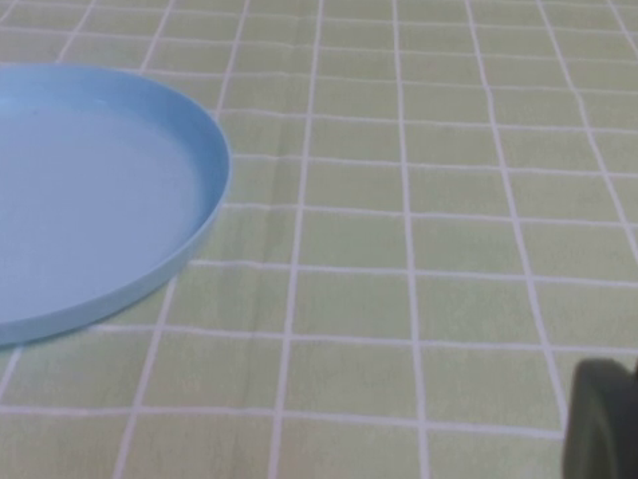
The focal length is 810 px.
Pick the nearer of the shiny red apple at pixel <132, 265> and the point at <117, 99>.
not in this picture
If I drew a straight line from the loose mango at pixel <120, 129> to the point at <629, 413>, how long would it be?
not visible
What's the depth of the point at <610, 320> in this frame?
approximately 331 millimetres
Locate a blue plate and estimate the distance from the camera (mm).
<35, 200>, 373 millimetres
